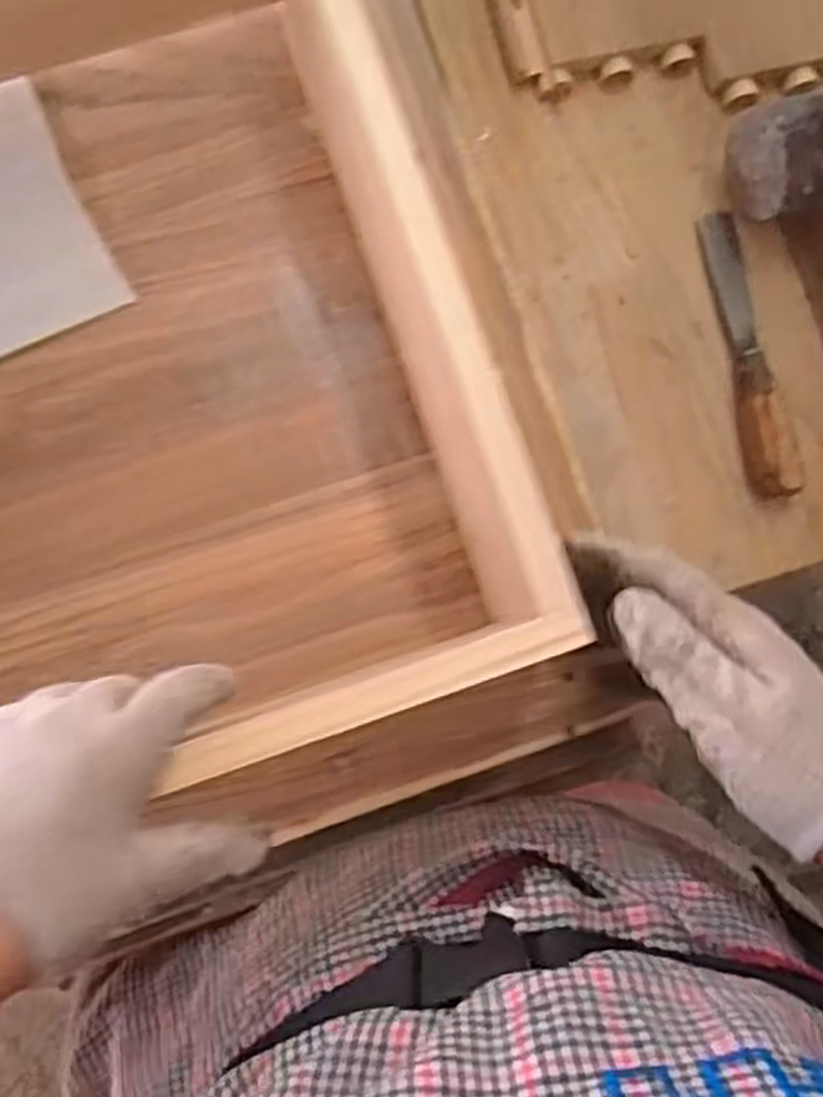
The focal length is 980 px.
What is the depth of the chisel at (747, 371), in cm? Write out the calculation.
Edge pixels: (709, 214), (781, 502)
Real span ≈ 16.8 cm
Span in pixels = √((781 - 709)² + (502 - 214)²) = 297 px
Depth = focal length · real span / span in pixels = 980 · 16.8 / 297 = 55.4 cm
